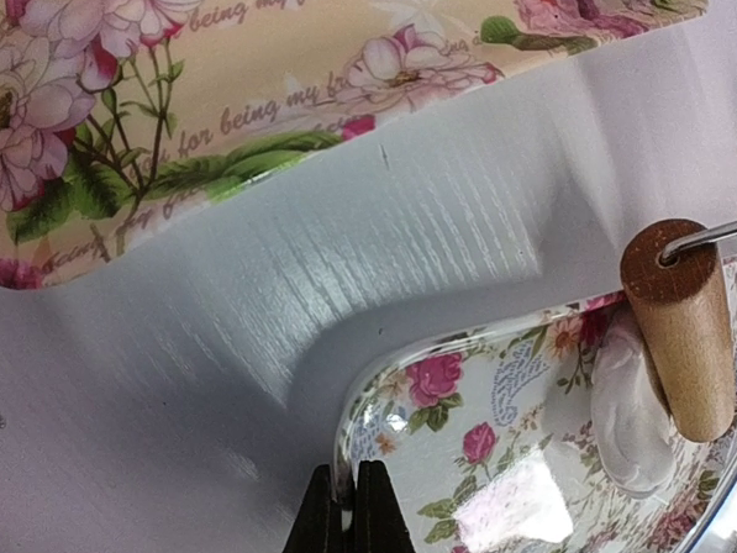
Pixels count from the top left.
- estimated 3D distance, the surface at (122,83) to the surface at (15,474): 0.094 m
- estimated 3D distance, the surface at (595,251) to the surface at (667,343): 0.041 m
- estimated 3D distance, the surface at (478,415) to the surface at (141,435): 0.088 m
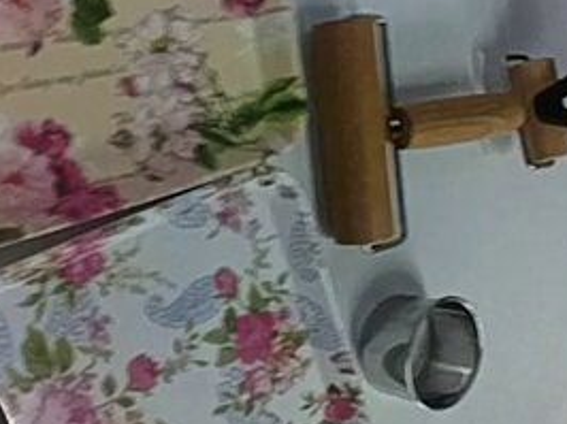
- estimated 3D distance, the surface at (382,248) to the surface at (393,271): 0.019 m
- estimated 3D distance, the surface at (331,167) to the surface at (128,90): 0.105 m
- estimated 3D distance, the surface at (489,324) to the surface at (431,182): 0.106 m
